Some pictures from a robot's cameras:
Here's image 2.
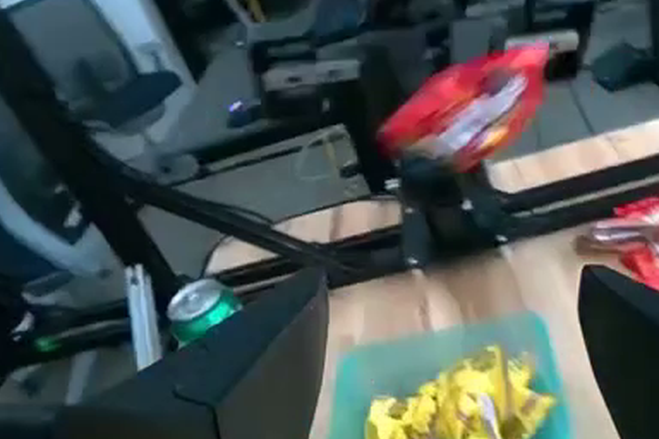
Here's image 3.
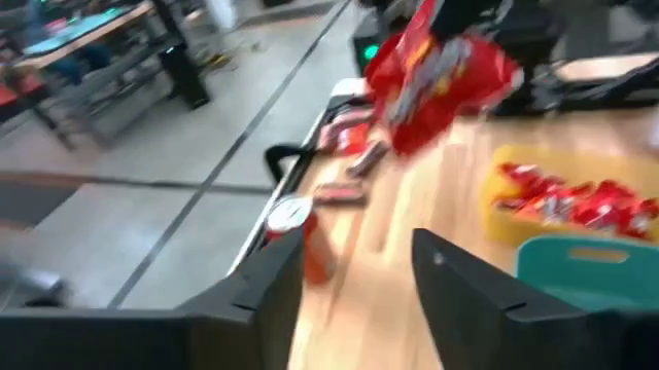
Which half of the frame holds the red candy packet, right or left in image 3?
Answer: right
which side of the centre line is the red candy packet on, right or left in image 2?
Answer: right
